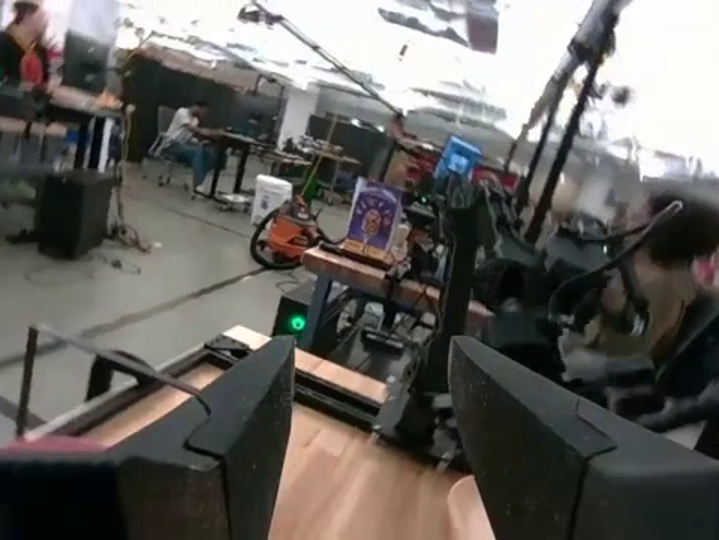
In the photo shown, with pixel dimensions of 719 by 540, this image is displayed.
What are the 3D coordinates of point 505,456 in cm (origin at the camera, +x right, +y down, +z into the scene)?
(2.4, 3.0, 8.0)

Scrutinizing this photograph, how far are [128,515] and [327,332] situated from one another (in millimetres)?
2220

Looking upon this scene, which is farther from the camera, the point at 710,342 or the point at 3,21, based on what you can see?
the point at 3,21

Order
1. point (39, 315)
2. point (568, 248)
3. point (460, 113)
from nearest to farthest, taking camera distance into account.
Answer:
point (568, 248), point (39, 315), point (460, 113)

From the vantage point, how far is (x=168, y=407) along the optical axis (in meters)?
0.674

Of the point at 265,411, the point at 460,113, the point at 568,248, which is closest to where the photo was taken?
the point at 265,411

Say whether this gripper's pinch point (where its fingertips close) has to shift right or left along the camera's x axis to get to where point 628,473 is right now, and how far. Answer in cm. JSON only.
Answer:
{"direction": "right", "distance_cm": 2.5}

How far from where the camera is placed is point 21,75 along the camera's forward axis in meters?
3.659

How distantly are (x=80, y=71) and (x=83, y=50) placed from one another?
7.08 inches

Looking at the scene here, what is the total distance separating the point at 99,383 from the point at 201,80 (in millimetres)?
5389

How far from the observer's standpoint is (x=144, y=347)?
8.231ft

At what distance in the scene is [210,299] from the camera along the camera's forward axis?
3.388 m

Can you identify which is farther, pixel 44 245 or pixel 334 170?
pixel 334 170

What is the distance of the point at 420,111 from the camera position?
535.9cm

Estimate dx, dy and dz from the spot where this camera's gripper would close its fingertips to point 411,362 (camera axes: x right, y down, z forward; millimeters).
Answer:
(77, 127, 668)

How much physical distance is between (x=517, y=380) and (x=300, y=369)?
2.687ft

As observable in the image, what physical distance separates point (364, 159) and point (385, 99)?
0.683 meters

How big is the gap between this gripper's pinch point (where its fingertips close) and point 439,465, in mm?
683

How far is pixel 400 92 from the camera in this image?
533.8 cm

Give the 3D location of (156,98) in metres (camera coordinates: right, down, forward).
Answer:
(-2.301, -1.942, 5.369)

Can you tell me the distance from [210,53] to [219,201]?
65.01 inches

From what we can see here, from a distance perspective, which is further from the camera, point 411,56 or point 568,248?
point 411,56

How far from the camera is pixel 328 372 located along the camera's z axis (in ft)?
2.943

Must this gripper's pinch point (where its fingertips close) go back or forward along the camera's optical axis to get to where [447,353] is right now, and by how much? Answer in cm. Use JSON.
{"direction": "forward", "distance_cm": 61.5}

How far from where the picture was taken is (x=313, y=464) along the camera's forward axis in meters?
0.653

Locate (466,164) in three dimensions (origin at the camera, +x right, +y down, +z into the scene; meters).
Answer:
(0.689, -0.683, 3.183)

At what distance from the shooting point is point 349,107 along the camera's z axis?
17.815 ft
